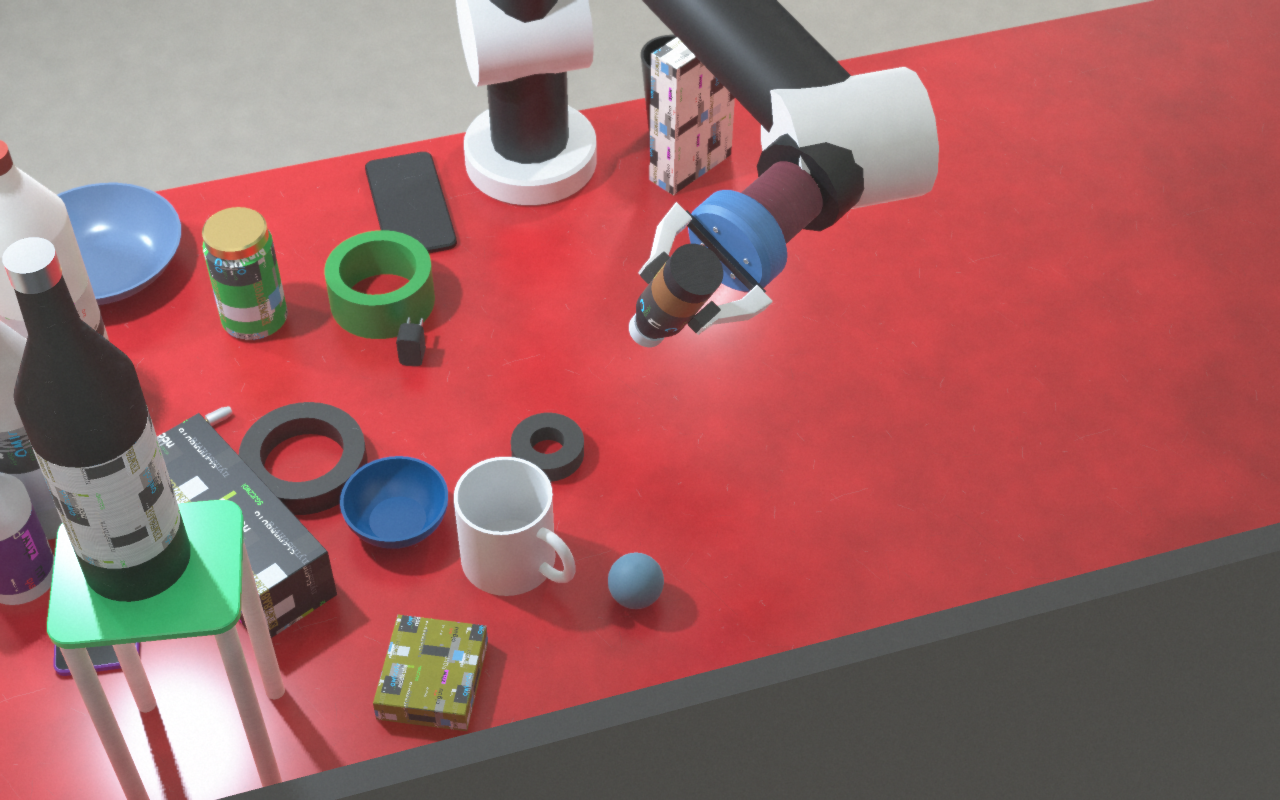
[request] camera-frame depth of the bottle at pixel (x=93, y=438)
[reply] 1.10 metres
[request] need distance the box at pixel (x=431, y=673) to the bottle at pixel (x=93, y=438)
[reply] 0.44 metres
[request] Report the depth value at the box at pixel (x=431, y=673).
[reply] 1.45 metres
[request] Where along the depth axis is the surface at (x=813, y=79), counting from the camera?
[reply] 1.43 metres
